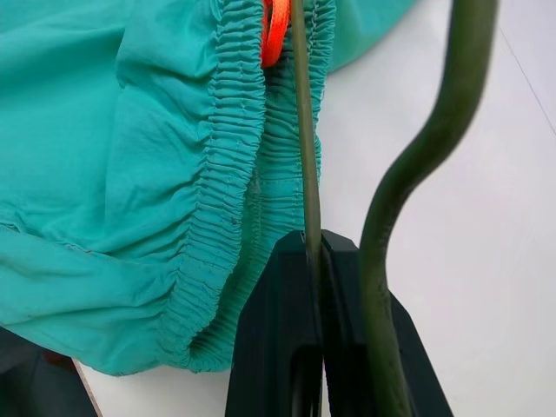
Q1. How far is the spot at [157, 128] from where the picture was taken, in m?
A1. 0.104 m

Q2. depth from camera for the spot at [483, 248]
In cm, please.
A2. 23.7 cm

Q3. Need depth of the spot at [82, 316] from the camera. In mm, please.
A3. 103 mm

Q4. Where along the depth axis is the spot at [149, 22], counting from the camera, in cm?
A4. 10.4 cm

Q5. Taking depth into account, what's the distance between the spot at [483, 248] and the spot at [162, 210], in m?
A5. 0.226 m

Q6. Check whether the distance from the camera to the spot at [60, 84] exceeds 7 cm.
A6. yes

